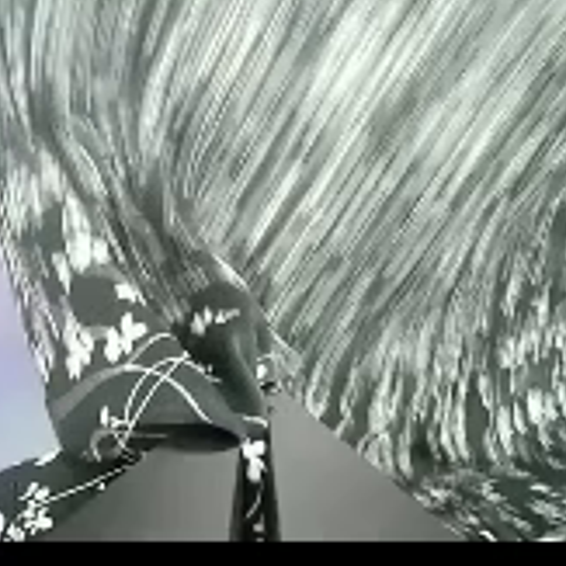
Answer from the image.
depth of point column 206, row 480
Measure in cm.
The camera is separated from point column 206, row 480 by 11.6 centimeters.
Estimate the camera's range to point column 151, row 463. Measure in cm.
The depth of point column 151, row 463 is 12.1 centimeters.
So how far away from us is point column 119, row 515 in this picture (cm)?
The distance between the lens and point column 119, row 515 is 11.1 centimeters.
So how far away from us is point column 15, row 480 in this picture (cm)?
The camera is separated from point column 15, row 480 by 11.5 centimeters.
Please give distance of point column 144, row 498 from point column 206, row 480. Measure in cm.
Measured in 3D, the distance from point column 144, row 498 to point column 206, row 480 is 0.9 centimeters.
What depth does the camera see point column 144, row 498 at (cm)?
The estimated depth of point column 144, row 498 from the camera is 11.1 centimeters.
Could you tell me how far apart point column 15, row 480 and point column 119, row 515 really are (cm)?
Point column 15, row 480 and point column 119, row 515 sit about 1.6 centimeters from each other.
